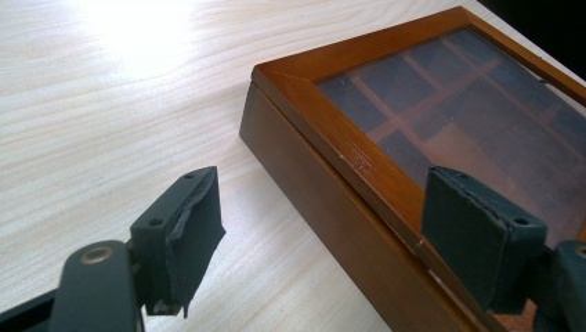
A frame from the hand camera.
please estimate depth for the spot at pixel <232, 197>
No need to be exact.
19 centimetres
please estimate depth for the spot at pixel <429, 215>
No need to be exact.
9 centimetres
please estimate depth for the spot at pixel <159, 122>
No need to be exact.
20 centimetres
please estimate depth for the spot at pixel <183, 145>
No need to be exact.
20 centimetres
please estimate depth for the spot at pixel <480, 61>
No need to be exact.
26 centimetres
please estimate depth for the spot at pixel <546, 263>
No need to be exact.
6 centimetres
